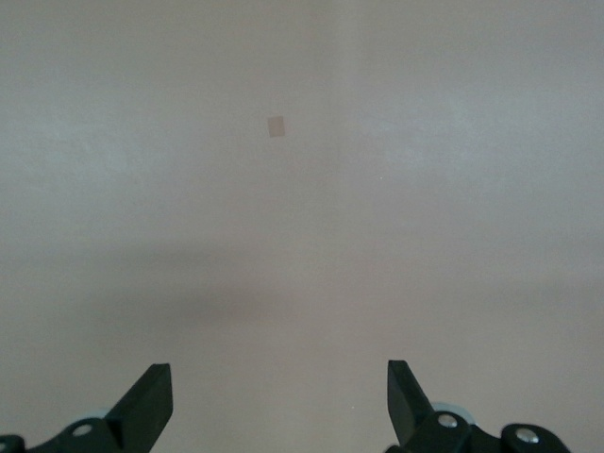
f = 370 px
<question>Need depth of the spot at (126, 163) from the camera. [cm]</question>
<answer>around 55.8 cm</answer>
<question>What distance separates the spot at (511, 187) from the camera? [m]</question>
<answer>around 0.557 m</answer>
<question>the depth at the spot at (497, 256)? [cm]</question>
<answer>around 57.3 cm</answer>
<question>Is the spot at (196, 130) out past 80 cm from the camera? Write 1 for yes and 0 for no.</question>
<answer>0</answer>
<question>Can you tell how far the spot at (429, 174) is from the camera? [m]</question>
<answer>around 0.556 m</answer>
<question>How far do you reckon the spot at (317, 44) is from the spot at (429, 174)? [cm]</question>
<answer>around 25.4 cm</answer>
